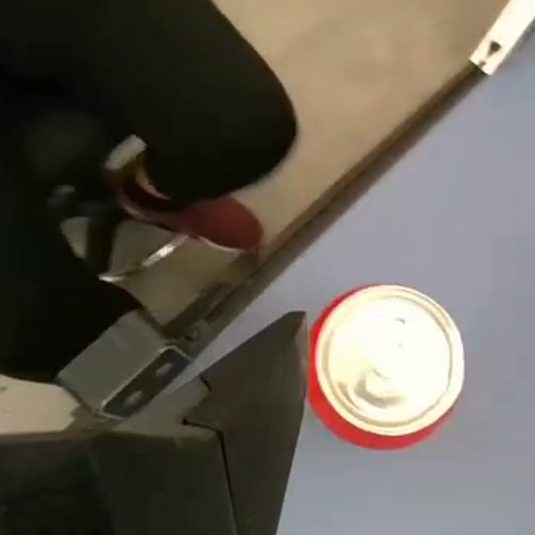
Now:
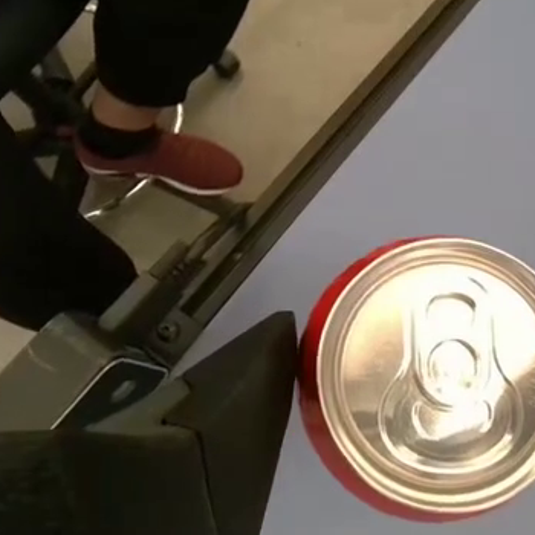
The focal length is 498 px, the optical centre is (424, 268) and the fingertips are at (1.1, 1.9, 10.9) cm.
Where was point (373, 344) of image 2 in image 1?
[346, 348]
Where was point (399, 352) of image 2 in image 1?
[361, 352]
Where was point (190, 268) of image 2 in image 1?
[215, 290]
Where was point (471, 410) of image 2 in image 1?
[402, 379]
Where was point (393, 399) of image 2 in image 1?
[356, 376]
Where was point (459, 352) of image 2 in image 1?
[395, 348]
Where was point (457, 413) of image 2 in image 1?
[393, 381]
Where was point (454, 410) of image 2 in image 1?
[391, 380]
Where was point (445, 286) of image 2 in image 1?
[394, 317]
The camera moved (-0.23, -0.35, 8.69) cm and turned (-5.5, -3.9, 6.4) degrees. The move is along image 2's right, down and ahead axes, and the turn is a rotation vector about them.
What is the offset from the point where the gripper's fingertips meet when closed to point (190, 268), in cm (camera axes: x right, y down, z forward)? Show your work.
In image 1: (215, 290)
Lens distortion: small
Corrected for the turn = (215, 290) rotated by (5.5, 3.9, -6.4) degrees = (255, 263)
Shift in x = 255 − 190 = 65 px
Pixels from centre = 255 − 424 = -169 px
Depth = (focal length × move right − pixels from centre × move ahead) / shift = (498 × (-0.23) − (-169) × 8.69) / 65 = (-114.54 − (-1468.61)) / 65 = 1354.07 / 65 = 20.8 cm
Right of the camera = (x − centre x) × depth / focal length = (190 − 424) × 20.8 / 498 = -9.8 cm
Down from the camera = (y − centre y) × depth / focal length = (268 − 268) × 20.8 / 498 = 0.0 cm
From the fingertips = (right, down, depth) − fingertips = (-9.8, 0.0, 20.8) − (1.1, 1.9, 10.9) = (-10.9, -1.9, 9.9) cm
Between the fingers? no
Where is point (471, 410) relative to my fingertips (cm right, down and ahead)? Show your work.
In image 1: (402, 379)
Lens distortion: small
Corrected for the turn = (402, 379) rotated by (5.5, 3.9, -6.4) degrees = (446, 330)
Shift in y = 330 − 410 = -80 px
Pixels from centre = 330 − 268 = 62 px
Depth = (focal length × move down − pixels from centre × move ahead) / shift = (498 × (-0.35) − 62 × 8.69) / (-80) = (-174.3 − 538.78) / (-80) = -713.08 / (-80) = 8.9 cm
Right of the camera = (x − centre x) × depth / focal length = (471 − 424) × 8.9 / 498 = 0.8 cm
Down from the camera = (y − centre y) × depth / focal length = (410 − 268) × 8.9 / 498 = 2.5 cm
From the fingertips = (right, down, depth) − fingertips = (0.8, 2.5, 8.9) − (1.1, 1.9, 10.9) = (-0.3, 0.6, -2.0) cm
Between the fingers? yes
